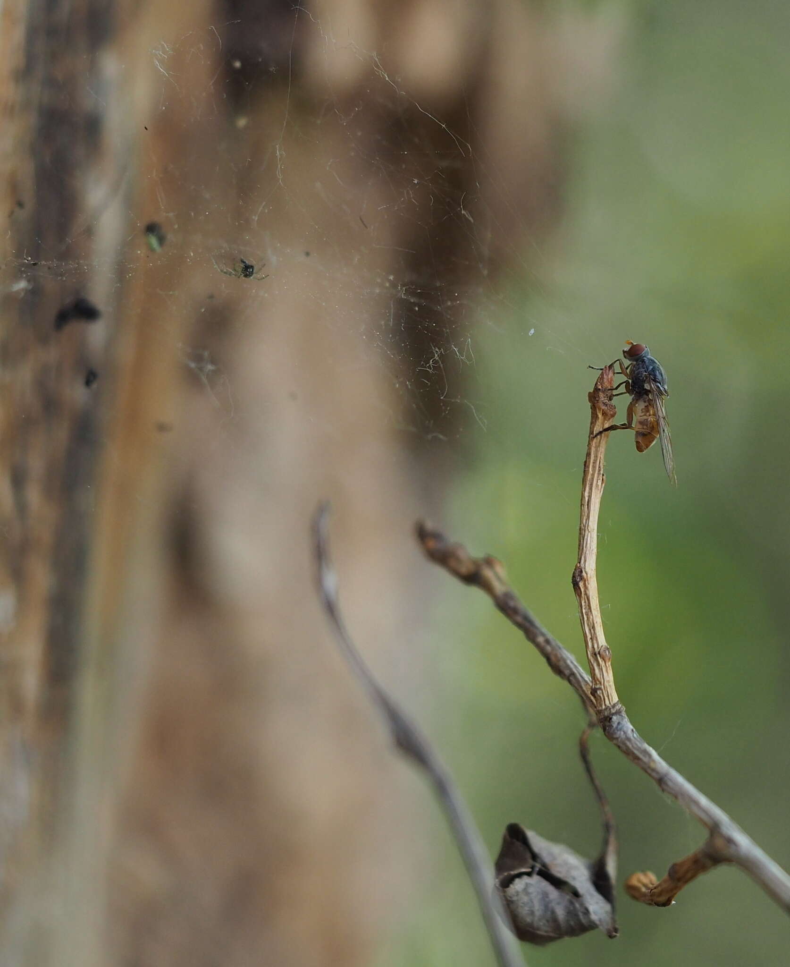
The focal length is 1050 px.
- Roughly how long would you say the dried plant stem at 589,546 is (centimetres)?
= 1.7
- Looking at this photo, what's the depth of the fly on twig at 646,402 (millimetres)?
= 68
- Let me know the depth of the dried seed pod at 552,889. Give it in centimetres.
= 5.6
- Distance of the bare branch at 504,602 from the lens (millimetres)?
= 57
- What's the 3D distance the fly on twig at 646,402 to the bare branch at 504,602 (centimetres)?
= 1.9
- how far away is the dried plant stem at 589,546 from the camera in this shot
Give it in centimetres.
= 5.4
